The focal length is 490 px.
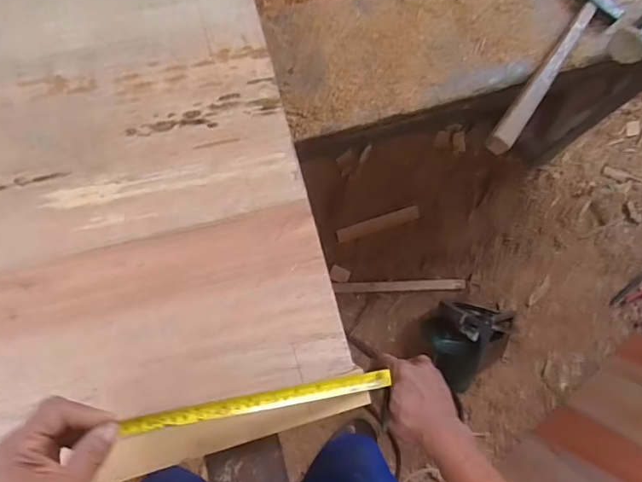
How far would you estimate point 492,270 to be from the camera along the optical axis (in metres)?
1.243

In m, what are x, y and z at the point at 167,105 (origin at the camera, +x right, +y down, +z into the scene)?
(-0.168, -0.147, 0.561)

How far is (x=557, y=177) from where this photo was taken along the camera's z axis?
4.065 ft

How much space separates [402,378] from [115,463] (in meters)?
0.320

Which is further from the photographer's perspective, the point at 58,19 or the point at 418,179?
the point at 418,179

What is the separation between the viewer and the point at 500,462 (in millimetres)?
1182

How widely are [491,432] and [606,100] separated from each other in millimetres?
797

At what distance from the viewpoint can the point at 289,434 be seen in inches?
45.04

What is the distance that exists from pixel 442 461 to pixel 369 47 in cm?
50.3

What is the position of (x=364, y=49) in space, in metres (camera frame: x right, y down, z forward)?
(0.056, -0.242, 0.648)

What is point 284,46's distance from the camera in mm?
643

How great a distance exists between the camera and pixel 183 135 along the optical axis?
1.830 feet

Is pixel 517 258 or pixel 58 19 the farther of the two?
pixel 517 258

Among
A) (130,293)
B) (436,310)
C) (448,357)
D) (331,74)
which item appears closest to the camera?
(130,293)

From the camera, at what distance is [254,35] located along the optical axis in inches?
23.00

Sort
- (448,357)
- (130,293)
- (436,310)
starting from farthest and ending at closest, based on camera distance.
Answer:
1. (436,310)
2. (448,357)
3. (130,293)

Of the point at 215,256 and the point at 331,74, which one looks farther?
the point at 331,74

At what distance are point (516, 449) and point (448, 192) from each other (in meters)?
0.660

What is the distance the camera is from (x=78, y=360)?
1.648 feet

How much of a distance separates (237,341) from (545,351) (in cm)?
98.3

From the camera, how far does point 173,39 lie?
57.0 centimetres

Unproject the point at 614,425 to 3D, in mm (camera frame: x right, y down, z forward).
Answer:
(704, 442, 1132)

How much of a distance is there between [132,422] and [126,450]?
0.333 ft
